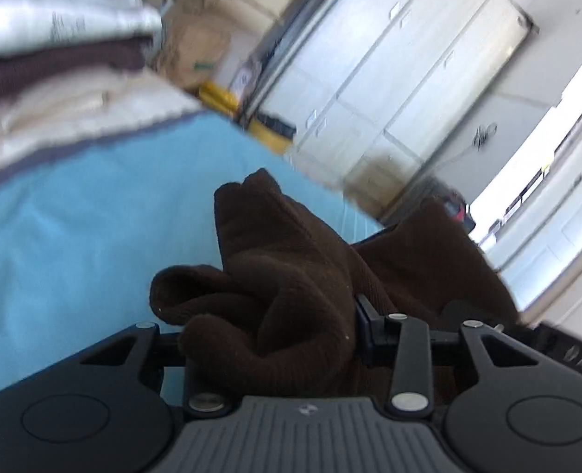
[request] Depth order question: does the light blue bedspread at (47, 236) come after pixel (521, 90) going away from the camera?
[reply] no
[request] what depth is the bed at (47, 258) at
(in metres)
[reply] 0.203 m
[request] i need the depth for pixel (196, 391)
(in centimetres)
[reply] 6.8 cm
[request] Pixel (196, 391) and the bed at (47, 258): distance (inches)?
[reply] 8.1 in
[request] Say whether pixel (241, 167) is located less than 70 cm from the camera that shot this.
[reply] yes
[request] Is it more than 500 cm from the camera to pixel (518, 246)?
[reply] no
